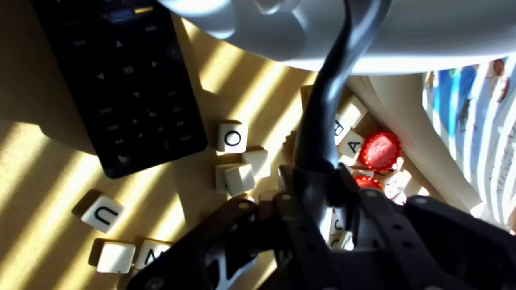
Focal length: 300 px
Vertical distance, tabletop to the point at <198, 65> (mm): 0
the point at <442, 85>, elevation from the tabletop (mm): 32
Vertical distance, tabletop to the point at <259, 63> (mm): 0
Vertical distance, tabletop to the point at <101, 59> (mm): 26
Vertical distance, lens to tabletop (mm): 185
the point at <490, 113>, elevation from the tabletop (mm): 27
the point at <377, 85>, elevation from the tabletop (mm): 22
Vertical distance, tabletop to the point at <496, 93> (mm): 28
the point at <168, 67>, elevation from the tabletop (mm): 26
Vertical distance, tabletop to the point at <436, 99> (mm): 32
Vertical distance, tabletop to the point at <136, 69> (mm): 26
